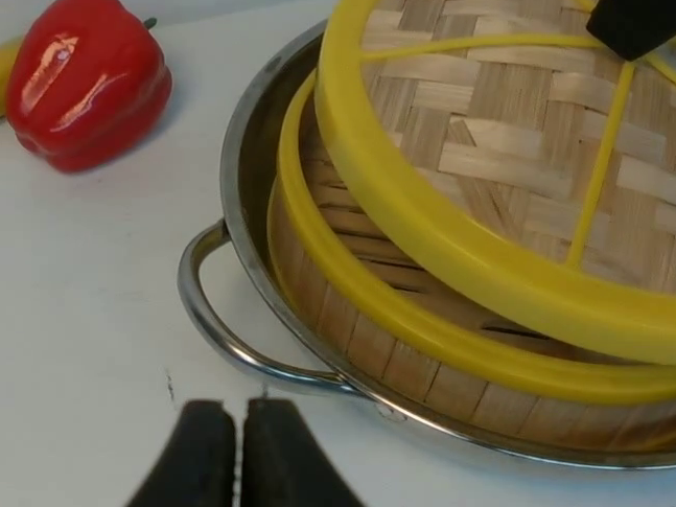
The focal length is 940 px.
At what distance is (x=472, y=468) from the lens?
0.406 m

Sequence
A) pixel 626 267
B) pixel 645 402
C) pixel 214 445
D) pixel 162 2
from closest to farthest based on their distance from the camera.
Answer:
pixel 214 445, pixel 626 267, pixel 645 402, pixel 162 2

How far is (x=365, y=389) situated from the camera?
0.342 metres

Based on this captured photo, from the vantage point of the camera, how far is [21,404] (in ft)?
1.324

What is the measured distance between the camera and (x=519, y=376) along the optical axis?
337mm

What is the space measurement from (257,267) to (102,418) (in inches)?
3.99

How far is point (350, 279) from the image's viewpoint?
35.9 cm

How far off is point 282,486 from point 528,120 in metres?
0.282

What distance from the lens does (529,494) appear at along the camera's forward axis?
0.401m

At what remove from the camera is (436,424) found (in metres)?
0.340

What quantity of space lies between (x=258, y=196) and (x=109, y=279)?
3.66 inches

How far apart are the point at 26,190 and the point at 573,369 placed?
11.58 inches

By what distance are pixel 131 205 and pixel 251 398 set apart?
13.2 centimetres

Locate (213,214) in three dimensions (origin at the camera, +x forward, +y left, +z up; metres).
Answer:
(0.484, 0.064, 0.020)

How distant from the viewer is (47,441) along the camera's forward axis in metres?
0.393

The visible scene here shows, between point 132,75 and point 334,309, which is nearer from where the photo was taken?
point 334,309

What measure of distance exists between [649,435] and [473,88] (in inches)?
5.70

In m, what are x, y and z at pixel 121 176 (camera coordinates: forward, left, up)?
(0.497, 0.116, 0.042)

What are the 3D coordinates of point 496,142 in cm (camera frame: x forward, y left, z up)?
(34.7, -5.6, 4.0)

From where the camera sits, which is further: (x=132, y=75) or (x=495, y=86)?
(x=132, y=75)

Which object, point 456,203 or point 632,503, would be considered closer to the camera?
point 456,203

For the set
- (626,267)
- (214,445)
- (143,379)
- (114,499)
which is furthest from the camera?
(143,379)

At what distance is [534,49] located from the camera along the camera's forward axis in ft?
1.236
